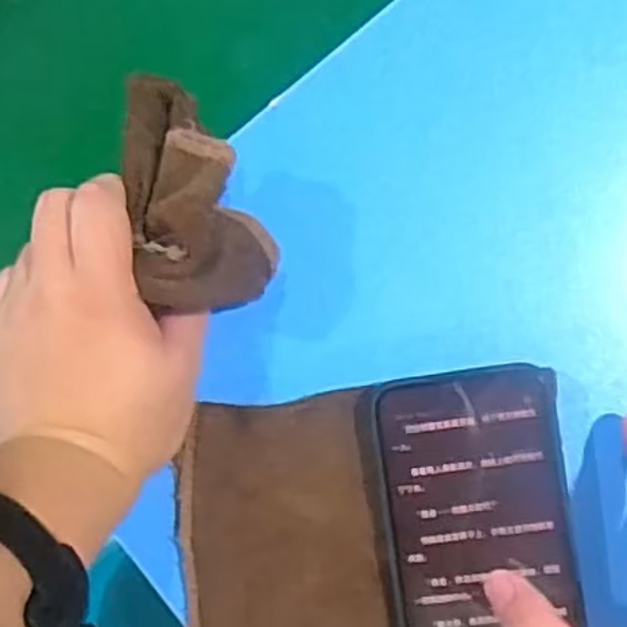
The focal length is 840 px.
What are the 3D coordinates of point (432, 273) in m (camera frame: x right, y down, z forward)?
(0.053, -0.018, 0.382)

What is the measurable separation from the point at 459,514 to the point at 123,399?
0.149m

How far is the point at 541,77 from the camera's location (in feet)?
1.265

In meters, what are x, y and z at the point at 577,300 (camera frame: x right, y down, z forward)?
(0.118, -0.006, 0.382)

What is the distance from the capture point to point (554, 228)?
0.384 m

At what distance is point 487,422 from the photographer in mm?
361

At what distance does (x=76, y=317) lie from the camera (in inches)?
13.07

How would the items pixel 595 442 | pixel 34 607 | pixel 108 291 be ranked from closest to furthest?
pixel 34 607 < pixel 108 291 < pixel 595 442

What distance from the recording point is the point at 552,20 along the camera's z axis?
15.10 inches

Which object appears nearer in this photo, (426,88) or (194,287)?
(194,287)

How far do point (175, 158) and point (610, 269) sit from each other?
197 mm

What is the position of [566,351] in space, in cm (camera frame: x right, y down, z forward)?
(11.3, 1.7, 38.0)

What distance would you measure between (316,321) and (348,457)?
0.063 m

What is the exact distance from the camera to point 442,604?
0.359 metres

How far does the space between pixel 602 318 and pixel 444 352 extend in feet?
0.233

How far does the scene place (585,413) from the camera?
37.5 centimetres

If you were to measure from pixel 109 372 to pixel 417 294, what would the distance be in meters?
0.141

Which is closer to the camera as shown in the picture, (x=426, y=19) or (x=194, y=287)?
(x=194, y=287)

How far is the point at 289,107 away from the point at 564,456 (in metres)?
0.197

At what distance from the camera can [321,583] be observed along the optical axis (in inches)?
14.48

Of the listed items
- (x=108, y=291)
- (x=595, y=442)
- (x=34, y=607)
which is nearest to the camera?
(x=34, y=607)

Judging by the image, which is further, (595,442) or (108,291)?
(595,442)

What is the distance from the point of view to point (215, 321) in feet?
1.227
